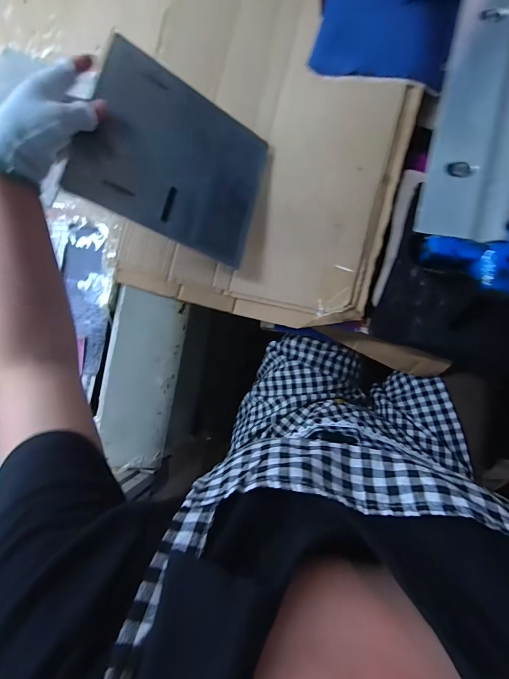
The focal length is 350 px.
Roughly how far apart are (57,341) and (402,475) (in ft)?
1.124

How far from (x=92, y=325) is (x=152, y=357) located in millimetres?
108

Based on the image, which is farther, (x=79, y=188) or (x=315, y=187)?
(x=315, y=187)

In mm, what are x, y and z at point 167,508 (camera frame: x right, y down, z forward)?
(-56, 108, 220)

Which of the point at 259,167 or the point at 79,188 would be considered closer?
the point at 79,188

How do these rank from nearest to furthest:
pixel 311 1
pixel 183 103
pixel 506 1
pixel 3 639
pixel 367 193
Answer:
pixel 3 639 → pixel 506 1 → pixel 183 103 → pixel 367 193 → pixel 311 1

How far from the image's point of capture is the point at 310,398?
544 millimetres

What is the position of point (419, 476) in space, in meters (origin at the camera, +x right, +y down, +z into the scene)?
(0.121, 0.101, 0.252)

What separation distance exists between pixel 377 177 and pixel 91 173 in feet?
1.142

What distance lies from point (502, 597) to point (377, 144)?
0.488 metres

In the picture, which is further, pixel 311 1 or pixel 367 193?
pixel 311 1

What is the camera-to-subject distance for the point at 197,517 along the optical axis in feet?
0.711

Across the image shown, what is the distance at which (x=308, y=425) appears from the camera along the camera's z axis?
484mm

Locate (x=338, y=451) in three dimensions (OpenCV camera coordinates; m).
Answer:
(0.069, 0.091, 0.281)

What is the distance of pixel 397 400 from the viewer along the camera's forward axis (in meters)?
0.573

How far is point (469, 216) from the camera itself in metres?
0.280

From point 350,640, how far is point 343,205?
0.451m

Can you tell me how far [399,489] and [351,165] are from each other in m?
0.412

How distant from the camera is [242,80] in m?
0.524

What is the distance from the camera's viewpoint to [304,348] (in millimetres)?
565

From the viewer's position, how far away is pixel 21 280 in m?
0.333

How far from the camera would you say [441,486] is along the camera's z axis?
9.32 inches

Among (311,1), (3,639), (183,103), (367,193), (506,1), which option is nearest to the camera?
(3,639)
